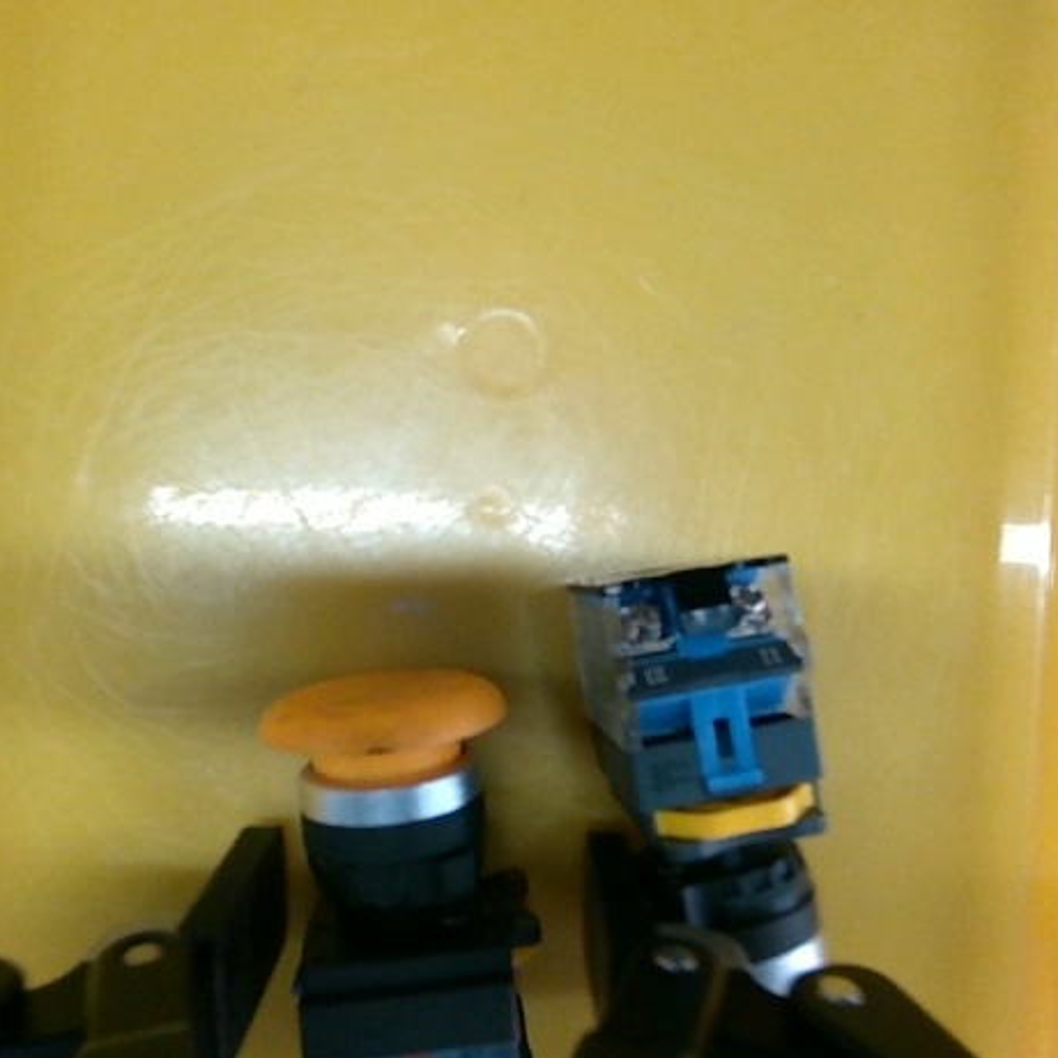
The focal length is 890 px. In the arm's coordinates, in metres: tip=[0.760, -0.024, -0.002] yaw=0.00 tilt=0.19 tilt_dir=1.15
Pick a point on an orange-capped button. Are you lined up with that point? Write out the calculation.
Orange-capped button: pixel (382, 794)
Where the gripper would land: (439, 879)
Error right in the picture: about -0.009 m
Error up in the picture: about 0.022 m
Picture right, in the arm's axes = (cos(yaw), sin(yaw)) = (cos(0.00), sin(0.00)) = (1.000, 0.000)
Picture up, in the arm's axes = (-sin(yaw), cos(yaw)) = (0.000, 1.000)
Move = error right * picture right + error up * picture up = -0.009 * (1.000, 0.000) + 0.022 * (0.000, 1.000) = (-0.009, 0.022) m
New position = tip + move = (0.760, -0.024) + (-0.009, 0.022) = (0.751, -0.002) m
Length of the move = sqrt((-0.009)^2 + 0.022^2) = 0.024 m
Lined up (within 0.02 m)? 0.024 >= 0.02, so no
